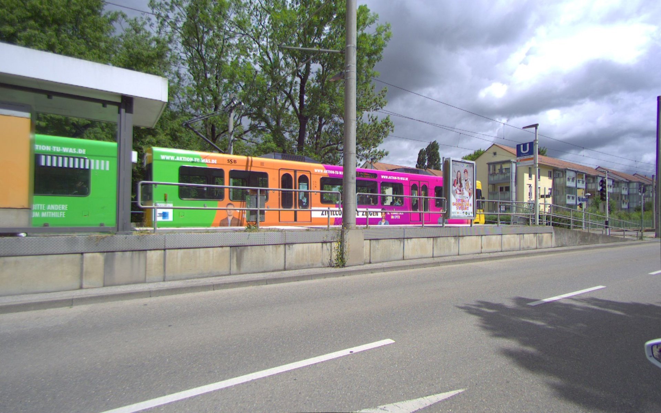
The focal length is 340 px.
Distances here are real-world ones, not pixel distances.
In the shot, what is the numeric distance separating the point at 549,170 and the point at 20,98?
6163cm

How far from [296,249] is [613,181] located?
85319mm

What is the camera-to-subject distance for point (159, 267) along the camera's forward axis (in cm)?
608

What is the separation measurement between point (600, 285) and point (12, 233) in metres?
10.5

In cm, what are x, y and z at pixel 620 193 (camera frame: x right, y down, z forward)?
(5817, -302, 6863)

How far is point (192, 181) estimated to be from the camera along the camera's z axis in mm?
6487

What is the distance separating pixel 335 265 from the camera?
26.3 feet

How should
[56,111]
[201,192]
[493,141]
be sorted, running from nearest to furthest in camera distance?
1. [56,111]
2. [201,192]
3. [493,141]

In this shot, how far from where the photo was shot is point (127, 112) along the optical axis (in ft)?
19.3

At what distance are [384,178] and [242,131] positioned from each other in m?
19.5

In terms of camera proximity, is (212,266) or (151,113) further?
(151,113)

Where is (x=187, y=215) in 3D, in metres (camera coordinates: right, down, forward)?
(-4.92, 0.23, 11.49)

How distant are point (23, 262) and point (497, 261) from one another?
10653 millimetres

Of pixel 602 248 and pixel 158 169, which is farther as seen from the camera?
pixel 602 248

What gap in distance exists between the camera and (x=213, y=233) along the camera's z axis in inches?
260

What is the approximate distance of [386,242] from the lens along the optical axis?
9090 millimetres

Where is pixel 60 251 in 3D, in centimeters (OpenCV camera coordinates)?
(-428, 63, 531)

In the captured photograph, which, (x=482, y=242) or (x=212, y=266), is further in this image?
(x=482, y=242)

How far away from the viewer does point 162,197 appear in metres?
11.1

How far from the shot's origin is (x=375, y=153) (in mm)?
27624

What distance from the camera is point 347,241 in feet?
27.2

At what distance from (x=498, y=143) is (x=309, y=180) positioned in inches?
1862

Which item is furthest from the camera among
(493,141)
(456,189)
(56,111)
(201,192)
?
(493,141)
